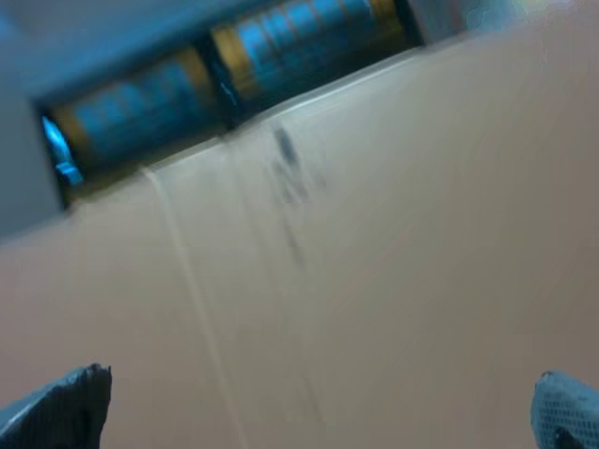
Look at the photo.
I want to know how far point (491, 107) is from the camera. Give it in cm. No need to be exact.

67 cm

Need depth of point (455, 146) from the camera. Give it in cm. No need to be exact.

68 cm

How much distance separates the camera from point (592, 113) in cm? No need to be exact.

64 cm

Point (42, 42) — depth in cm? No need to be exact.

236 cm

